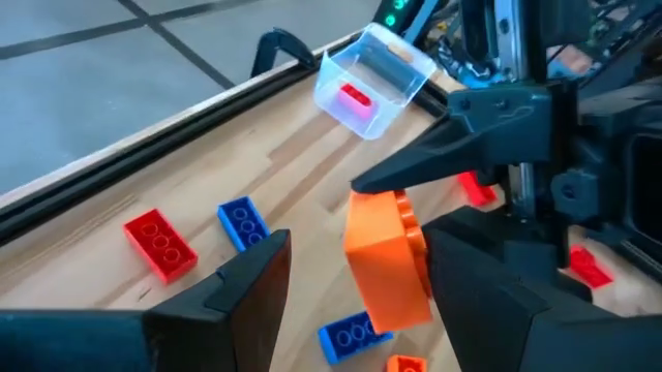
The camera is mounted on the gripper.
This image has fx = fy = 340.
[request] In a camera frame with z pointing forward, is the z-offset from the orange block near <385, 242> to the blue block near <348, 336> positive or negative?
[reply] positive
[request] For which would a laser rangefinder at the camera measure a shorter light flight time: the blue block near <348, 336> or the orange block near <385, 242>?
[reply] the orange block
